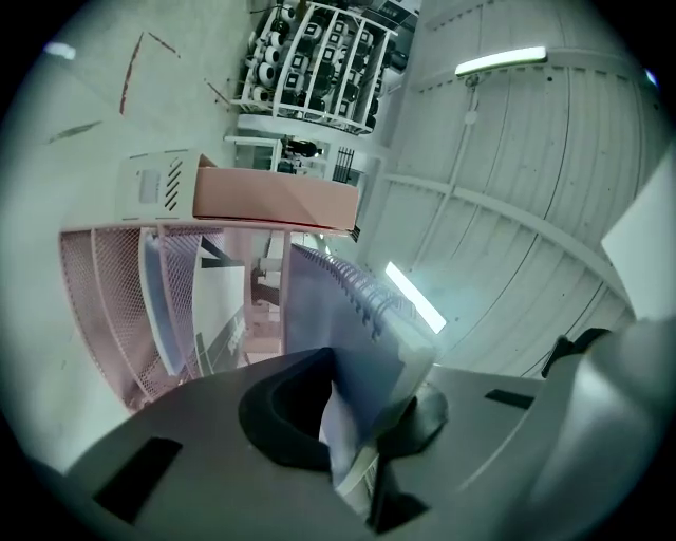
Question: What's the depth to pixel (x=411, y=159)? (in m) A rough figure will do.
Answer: 2.34

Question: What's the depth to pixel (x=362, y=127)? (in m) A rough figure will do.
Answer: 1.87

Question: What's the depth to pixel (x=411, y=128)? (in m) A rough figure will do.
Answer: 2.24

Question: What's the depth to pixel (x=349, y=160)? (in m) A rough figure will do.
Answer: 6.92

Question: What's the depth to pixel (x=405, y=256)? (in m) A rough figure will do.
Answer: 2.56

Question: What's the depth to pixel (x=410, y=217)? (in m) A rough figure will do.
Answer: 2.45

